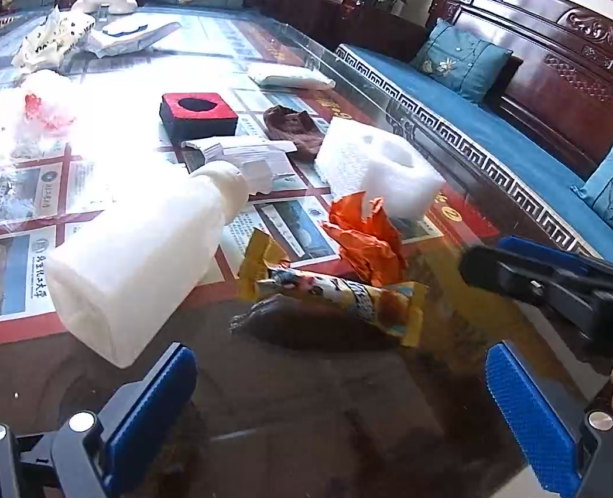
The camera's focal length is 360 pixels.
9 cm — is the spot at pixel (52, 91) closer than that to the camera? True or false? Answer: false
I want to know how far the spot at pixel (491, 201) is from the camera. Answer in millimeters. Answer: about 419 mm
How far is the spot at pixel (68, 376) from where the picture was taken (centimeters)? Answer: about 13.9 cm
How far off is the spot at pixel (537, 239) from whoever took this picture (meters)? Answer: about 0.384 m
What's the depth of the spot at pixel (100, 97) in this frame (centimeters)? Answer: about 35.3 cm
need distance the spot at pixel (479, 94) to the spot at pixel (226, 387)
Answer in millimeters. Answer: about 1654 mm
